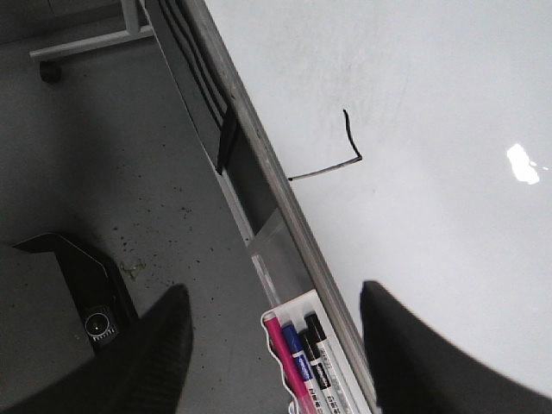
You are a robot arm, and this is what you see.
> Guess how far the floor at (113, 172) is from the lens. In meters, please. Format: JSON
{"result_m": 1.194}
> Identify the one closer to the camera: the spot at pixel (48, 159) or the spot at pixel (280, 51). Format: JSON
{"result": "spot at pixel (280, 51)"}
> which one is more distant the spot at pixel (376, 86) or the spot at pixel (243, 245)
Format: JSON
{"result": "spot at pixel (243, 245)"}
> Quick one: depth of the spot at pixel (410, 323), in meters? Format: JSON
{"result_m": 0.088}
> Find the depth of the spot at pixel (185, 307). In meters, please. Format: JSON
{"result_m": 0.102}
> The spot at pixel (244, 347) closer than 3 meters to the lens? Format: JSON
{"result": true}
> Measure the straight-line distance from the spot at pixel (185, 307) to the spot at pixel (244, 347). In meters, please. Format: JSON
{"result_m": 1.098}
